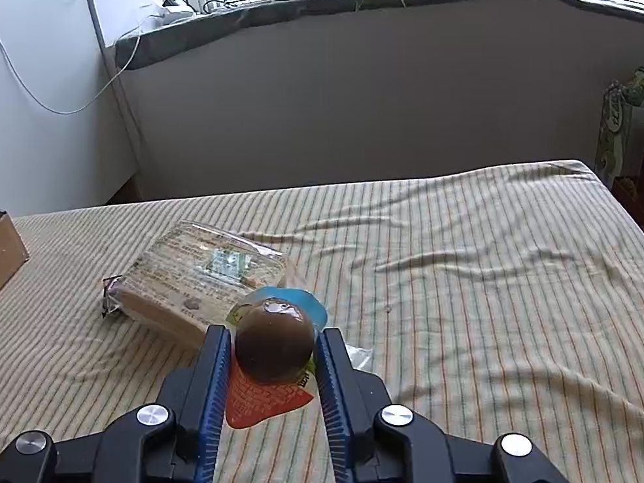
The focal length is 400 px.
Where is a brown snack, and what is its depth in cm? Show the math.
Position in the image: (274, 338)
Edge pixels: (238, 324), (309, 360)
Size in pixels = √((309 - 238)² + (360 - 324)²) = 80 px
True size ≈ 2.3 cm
Distance from the camera = focal length × true size / size in pixels = 400 × 2.3 / 80 = 11.5 cm
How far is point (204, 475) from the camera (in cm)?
6.8
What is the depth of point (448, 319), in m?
0.243
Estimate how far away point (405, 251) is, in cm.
30.8
